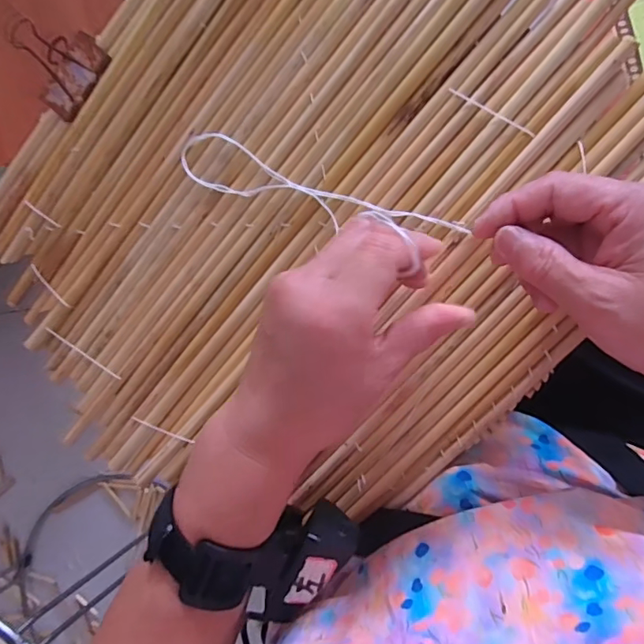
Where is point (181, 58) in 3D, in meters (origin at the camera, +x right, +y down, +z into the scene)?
(-0.080, -0.156, 0.316)

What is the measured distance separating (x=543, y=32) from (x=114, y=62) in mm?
251

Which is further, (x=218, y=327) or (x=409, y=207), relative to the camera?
(x=218, y=327)

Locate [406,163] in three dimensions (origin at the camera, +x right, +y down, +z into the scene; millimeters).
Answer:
(52, -93, 298)

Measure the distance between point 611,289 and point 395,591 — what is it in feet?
0.632

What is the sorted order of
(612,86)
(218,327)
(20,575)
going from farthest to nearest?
(20,575) > (218,327) > (612,86)

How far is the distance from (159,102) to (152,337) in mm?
147

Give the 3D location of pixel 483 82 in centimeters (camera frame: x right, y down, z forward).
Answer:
(9.3, -13.5, 28.1)

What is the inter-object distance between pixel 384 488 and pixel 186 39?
30.0 centimetres

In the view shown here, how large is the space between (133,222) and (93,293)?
57 millimetres

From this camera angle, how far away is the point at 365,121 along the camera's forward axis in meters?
0.299

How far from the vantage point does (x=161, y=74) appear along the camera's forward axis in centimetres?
32.0

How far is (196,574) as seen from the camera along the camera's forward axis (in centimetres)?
26.0

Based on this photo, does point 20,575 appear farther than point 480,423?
Yes

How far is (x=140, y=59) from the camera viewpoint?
0.321 m

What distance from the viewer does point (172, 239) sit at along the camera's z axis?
338mm

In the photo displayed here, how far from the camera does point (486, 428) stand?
0.313 meters

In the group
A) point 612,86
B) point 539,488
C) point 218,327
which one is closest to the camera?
point 612,86

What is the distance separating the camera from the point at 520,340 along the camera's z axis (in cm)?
29.3

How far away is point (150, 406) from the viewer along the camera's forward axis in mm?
367

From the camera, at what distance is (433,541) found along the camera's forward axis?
289mm

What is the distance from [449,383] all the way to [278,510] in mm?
123

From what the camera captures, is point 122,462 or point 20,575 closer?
point 122,462
